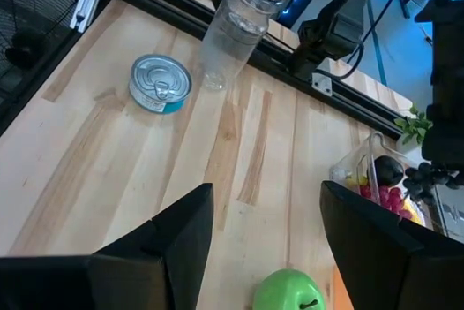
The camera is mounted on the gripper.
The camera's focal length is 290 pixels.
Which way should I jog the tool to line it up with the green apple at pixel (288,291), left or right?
Right, as far as I can tell.

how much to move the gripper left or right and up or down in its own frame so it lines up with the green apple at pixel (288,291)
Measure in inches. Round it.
You'd move 1 in right and 8 in down.

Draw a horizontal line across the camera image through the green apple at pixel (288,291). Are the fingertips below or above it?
The fingertips appear above the green apple at pixel (288,291) in the camera image.

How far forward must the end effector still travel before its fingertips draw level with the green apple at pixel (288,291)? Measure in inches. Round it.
5 in in the pointing direction.

